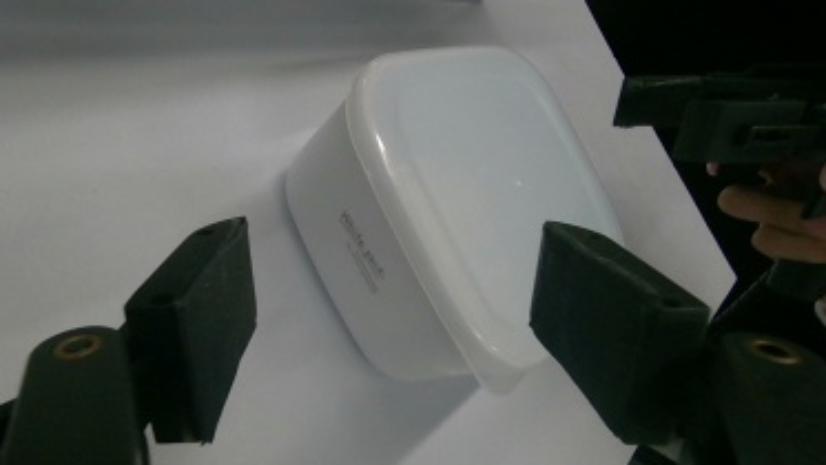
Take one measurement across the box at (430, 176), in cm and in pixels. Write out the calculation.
True size ≈ 10.6 cm
Edges: (369, 65), (535, 365)
Size in the image = √((535 - 369)² + (365 - 65)²) = 343 px
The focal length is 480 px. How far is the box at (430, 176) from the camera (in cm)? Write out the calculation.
Distance from the camera = focal length · true size / size in the image = 480 · 10.6 / 343 = 14.8 cm
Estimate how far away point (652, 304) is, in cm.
7.2
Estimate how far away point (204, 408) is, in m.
0.078
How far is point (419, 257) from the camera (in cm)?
14.2
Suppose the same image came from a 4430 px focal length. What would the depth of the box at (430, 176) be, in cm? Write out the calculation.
Distance from the camera = focal length · true size / size in the image = 4430 · 10.6 / 343 = 136.9 cm
